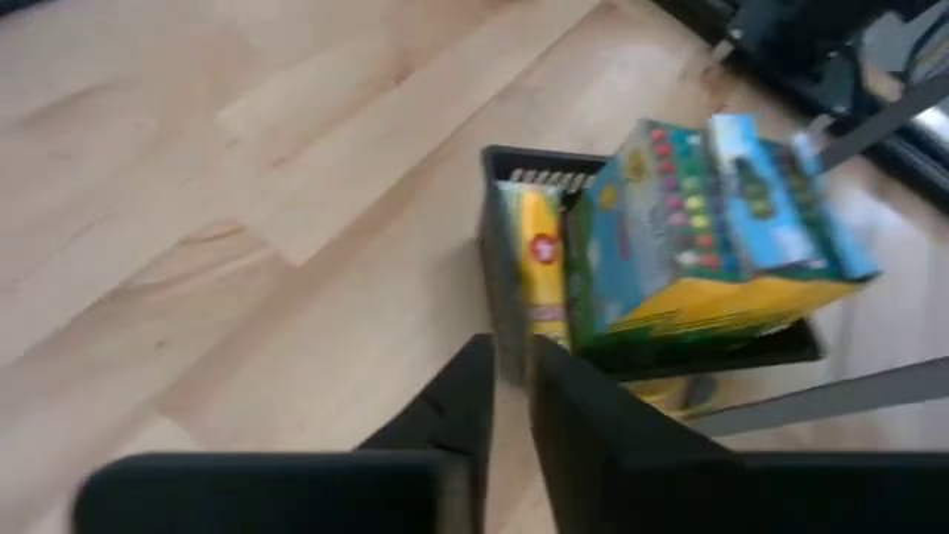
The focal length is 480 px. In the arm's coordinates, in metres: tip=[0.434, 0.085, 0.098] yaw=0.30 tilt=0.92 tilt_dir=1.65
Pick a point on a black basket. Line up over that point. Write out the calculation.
Black basket: at (644, 362)
Where the gripper would land: (422, 441)
Offset right in the picture ≈ 0.101 m
Offset up in the picture ≈ 0.038 m
Picture right, in the arm's axes = (cos(yaw), sin(yaw)) = (cos(0.30), sin(0.30)) = (0.955, 0.296)
Picture up, in the arm's axes = (-sin(yaw), cos(yaw)) = (-0.296, 0.955)
Move = offset right · picture right + offset up · picture up = 0.101 · (0.955, 0.296) + 0.038 · (-0.296, 0.955) = (0.085, 0.066) m
Target = tip + move = (0.434, 0.085) + (0.085, 0.066) = (0.519, 0.151) m
Distance to move = √(0.085² + 0.066²) = 0.108 m
Lined up already (within 0.02 m)? 0.108 ≥ 0.02, so no
